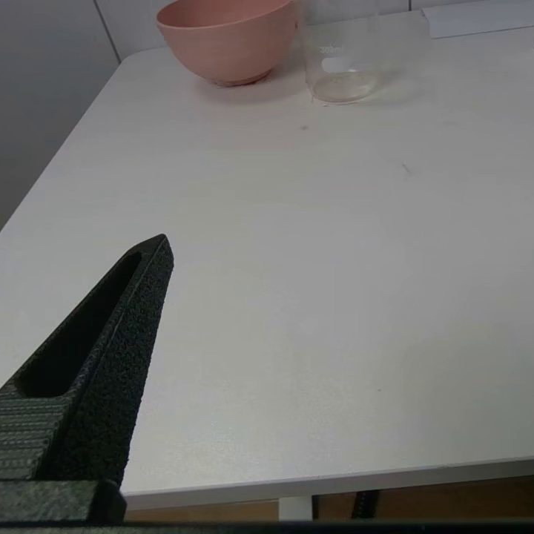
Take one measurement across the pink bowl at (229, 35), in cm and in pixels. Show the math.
Physical size ≈ 12.2 cm
Opposite edges: (167, 43), (291, 43)
Size in the image = 291 − 167 = 124 px
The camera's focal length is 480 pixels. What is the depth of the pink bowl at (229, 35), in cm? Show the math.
Depth = focal length × physical size ÷ size in the image = 480 × 12.2 ÷ 124 = 47.2 cm
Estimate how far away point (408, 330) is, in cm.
25.9
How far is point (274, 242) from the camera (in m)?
0.324
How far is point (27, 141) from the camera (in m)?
0.743
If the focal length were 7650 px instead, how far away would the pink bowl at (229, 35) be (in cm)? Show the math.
Depth = focal length × physical size ÷ size in the image = 7650 × 12.2 ÷ 124 = 752.7 cm
